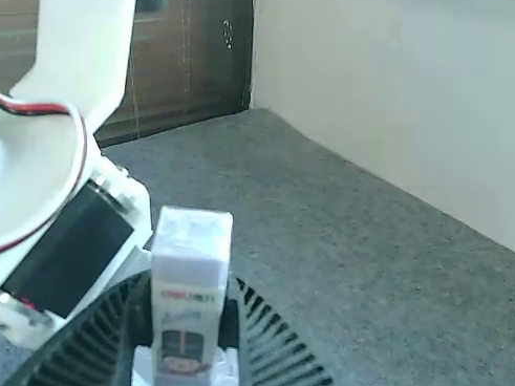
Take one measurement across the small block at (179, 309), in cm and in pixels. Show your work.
Physical size ≈ 1.7 cm
Endpoints: (153, 307), (221, 314)
Size in the image = √((221 - 153)² + (314 - 307)²) = 68 px
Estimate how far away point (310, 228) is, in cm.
51.4
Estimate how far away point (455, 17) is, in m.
0.47
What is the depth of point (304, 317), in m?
0.41
